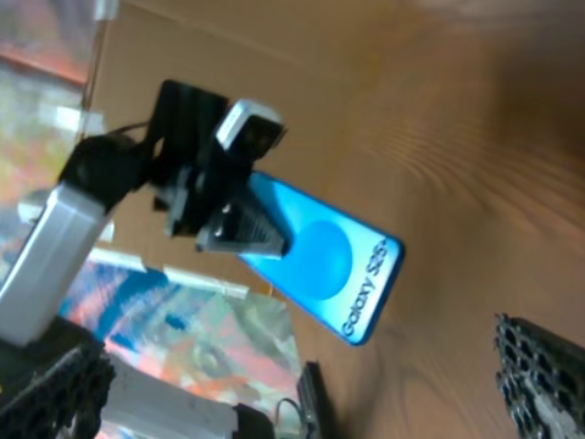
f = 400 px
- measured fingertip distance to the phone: 17 cm.
